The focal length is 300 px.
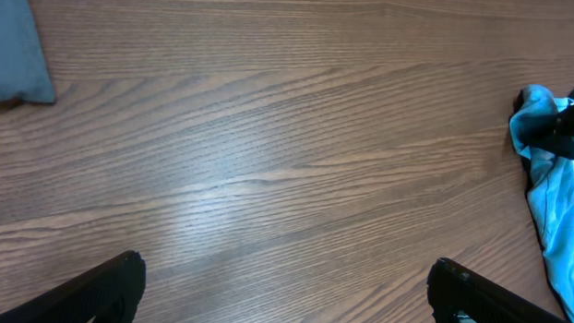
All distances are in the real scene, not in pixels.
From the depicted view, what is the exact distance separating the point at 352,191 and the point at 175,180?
0.207 meters

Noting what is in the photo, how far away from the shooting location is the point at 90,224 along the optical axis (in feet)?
0.888

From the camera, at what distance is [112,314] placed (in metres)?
0.082

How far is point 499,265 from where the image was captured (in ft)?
1.455

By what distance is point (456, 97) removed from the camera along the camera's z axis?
1.573ft

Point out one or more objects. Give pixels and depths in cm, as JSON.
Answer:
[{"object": "grey-blue cloth", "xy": [15, 51], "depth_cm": 24.0}, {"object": "T-shirt", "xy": [546, 198], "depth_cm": 48.2}]

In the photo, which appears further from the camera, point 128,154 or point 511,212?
point 511,212

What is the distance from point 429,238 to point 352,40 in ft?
0.969

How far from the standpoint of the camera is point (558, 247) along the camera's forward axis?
1.561ft

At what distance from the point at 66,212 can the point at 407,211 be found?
0.383m

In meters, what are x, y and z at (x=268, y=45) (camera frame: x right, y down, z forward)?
(-0.023, -0.144, 0.372)

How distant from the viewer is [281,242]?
0.331 m

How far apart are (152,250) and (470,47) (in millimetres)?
578

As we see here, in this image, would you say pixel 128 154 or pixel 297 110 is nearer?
pixel 128 154

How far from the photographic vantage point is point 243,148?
0.335 m

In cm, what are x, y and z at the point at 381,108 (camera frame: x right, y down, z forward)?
(13.2, -7.4, 41.8)

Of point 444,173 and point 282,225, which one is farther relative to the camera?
point 444,173

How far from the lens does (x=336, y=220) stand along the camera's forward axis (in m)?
0.360
